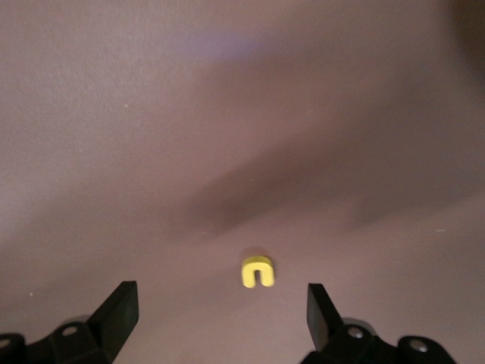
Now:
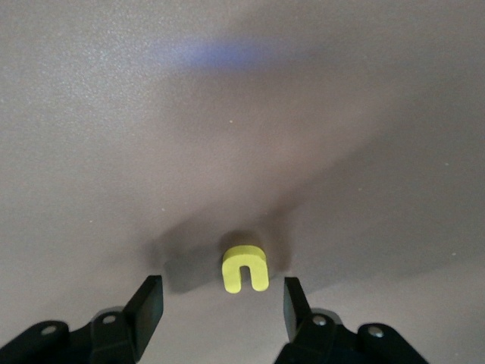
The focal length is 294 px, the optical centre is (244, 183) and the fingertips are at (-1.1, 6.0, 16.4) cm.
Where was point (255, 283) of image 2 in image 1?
[264, 281]
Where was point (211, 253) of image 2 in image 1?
[227, 260]
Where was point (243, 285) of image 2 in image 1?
[256, 282]
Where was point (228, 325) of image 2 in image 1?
[243, 310]
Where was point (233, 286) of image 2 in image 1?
[249, 283]
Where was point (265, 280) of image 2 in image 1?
[272, 279]
